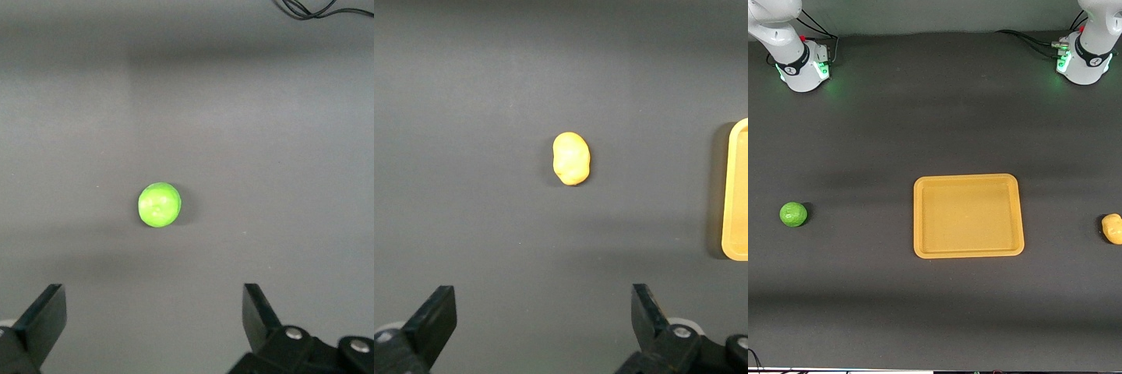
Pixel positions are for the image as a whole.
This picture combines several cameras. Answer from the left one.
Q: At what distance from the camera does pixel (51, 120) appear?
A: 54.3 cm.
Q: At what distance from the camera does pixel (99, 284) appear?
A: 59.7 cm.
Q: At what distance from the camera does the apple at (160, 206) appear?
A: 49.7 cm.
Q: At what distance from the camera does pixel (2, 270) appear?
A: 58.6 cm.
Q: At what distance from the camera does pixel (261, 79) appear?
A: 54.4 cm.
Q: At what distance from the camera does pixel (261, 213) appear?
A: 58.3 cm.
